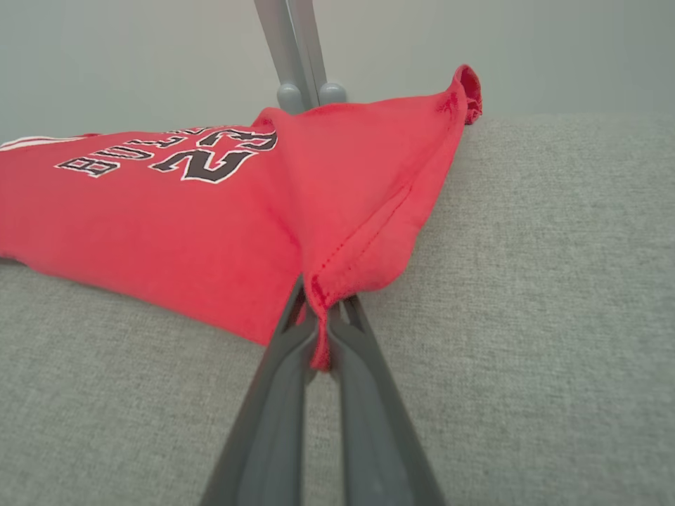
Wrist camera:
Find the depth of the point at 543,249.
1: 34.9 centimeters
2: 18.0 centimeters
2
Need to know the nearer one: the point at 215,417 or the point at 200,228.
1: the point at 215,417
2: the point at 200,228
1
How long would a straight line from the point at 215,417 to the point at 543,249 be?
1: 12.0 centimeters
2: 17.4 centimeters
2
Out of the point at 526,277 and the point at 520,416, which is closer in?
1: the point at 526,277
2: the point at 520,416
2
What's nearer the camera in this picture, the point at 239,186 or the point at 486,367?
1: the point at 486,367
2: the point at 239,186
1
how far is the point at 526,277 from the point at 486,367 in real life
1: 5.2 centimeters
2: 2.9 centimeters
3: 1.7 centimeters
1
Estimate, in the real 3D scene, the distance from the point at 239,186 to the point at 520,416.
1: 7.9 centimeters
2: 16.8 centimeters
2
